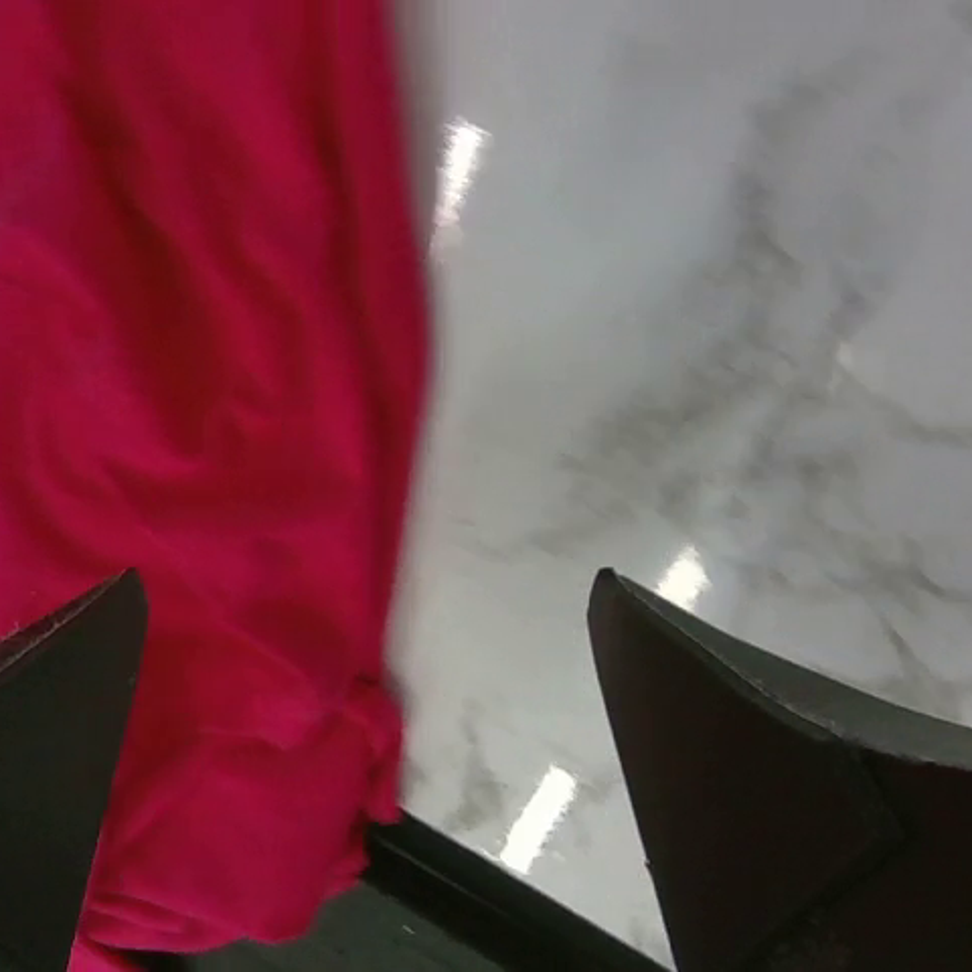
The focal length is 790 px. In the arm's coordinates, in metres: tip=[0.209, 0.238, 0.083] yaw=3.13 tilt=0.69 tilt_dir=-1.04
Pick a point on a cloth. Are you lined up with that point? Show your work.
Cloth: at (132, 339)
Spot straight below the gripper: (477, 489)
Offset right in the image ≈ -0.076 m
Offset up in the image ≈ 0.043 m
Image right, in the arm's axes = (cos(yaw), sin(yaw)) = (cos(3.13), sin(3.13)) = (-1.000, 0.012)
Image up, in the arm's axes = (-sin(yaw), cos(yaw)) = (-0.012, -1.000)
Move = offset right × image right + offset up × image up = -0.076 × (-1.000, 0.012) + 0.043 × (-0.012, -1.000) = (0.075, -0.044) m
Target = tip + move = (0.209, 0.238) + (0.075, -0.044) = (0.284, 0.194) m
Distance to move = √(0.075² + (-0.044)²) = 0.087 m
Lined up (within 0.02 m)? 0.087 ≥ 0.02, so no
